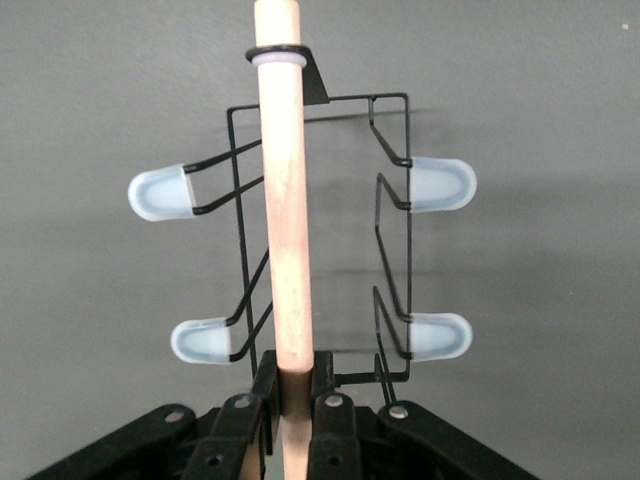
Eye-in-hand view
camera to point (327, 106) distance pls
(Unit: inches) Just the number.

13.4

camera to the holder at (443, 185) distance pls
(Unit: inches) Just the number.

5.5

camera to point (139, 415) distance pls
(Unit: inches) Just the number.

18.5

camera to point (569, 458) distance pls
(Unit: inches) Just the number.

16.7

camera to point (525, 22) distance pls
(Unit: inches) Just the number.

12.0

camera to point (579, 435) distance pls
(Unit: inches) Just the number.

16.3

